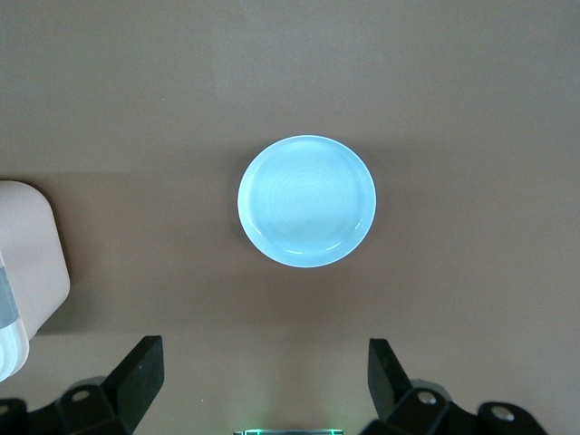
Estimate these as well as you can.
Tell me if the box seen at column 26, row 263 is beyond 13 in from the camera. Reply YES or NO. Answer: YES
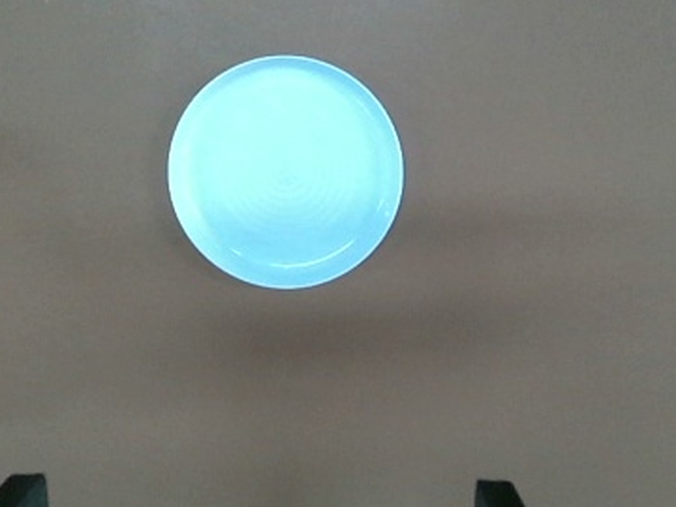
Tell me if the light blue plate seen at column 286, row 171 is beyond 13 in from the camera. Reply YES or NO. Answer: YES
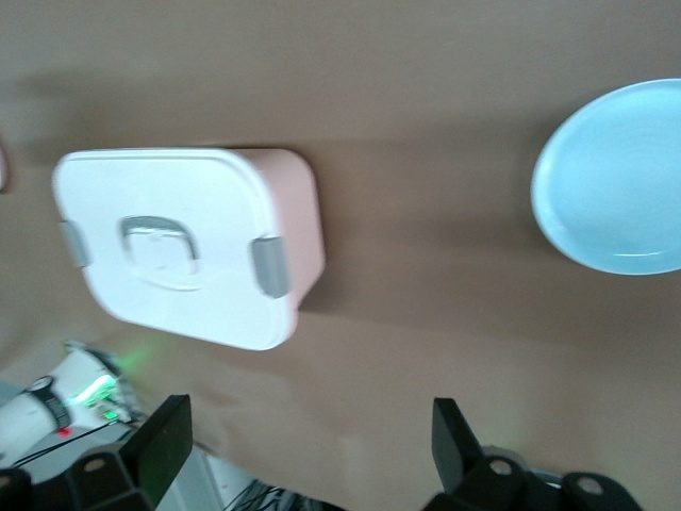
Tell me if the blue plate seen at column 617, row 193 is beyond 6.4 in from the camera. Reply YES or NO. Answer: YES
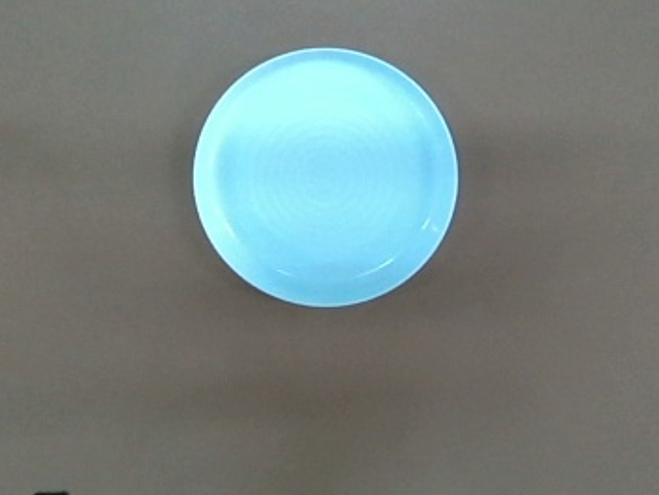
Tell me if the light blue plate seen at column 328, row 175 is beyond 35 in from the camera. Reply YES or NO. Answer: NO
